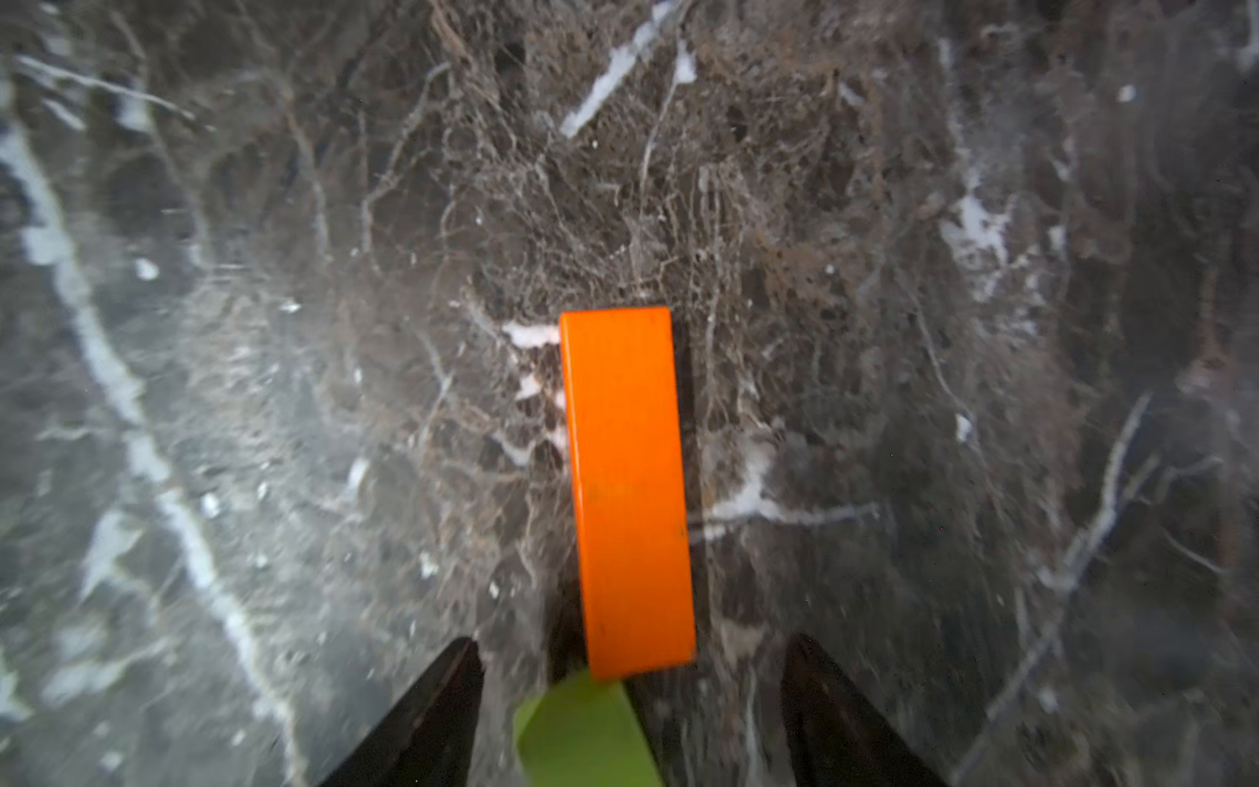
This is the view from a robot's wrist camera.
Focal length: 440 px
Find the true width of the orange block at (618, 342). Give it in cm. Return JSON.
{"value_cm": 2.9}
